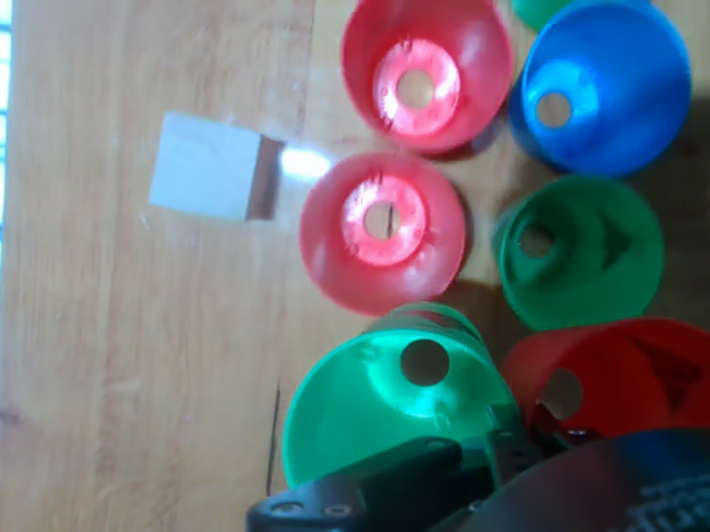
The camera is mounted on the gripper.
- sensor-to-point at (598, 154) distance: 351 mm.
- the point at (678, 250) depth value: 395 mm.
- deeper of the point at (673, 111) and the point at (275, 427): The point at (275, 427).
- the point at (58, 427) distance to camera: 421 mm.
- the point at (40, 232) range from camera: 407 mm.
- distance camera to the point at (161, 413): 418 mm.
